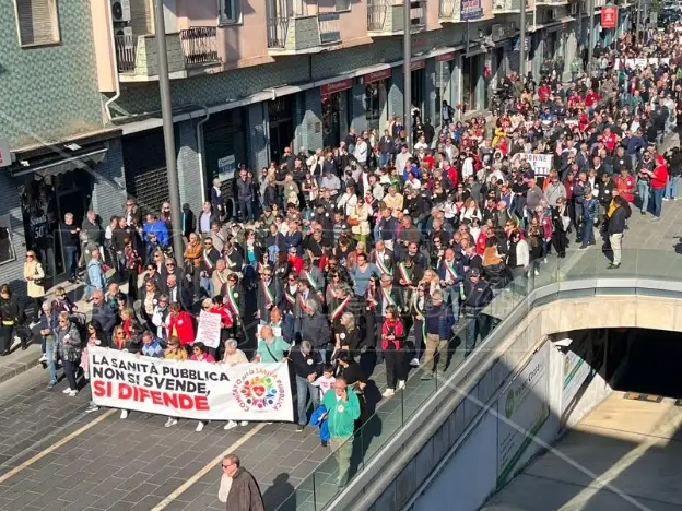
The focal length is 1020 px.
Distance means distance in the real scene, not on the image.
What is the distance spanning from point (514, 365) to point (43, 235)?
1050 centimetres

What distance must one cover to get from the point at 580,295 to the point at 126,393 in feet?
34.1

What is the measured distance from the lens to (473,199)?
908 inches

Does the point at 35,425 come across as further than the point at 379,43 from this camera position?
No

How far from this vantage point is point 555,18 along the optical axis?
2449 inches

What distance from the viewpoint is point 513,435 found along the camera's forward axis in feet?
67.3

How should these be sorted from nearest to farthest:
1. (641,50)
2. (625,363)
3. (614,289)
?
1. (614,289)
2. (625,363)
3. (641,50)

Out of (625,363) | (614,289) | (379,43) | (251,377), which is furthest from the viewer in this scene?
(379,43)

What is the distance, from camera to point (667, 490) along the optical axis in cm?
2182

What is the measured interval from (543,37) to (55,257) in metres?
43.5

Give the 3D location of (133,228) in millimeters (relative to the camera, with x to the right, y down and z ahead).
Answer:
(-4442, -573, 21746)

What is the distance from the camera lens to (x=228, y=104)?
2762 centimetres

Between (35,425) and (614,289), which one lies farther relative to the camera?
(614,289)

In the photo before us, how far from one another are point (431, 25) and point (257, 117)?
1416 cm

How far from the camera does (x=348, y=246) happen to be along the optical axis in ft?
65.3

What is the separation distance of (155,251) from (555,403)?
33.0 feet

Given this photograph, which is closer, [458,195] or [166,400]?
[166,400]

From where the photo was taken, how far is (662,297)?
2180 centimetres

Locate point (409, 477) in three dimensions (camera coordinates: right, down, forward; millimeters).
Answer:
(973, 3177, 14551)

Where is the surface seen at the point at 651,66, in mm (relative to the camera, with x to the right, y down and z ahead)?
(14000, -8535, 47196)

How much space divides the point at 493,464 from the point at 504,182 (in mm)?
7259

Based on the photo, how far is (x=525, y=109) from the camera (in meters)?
37.7

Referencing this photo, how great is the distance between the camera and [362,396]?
14.4 metres
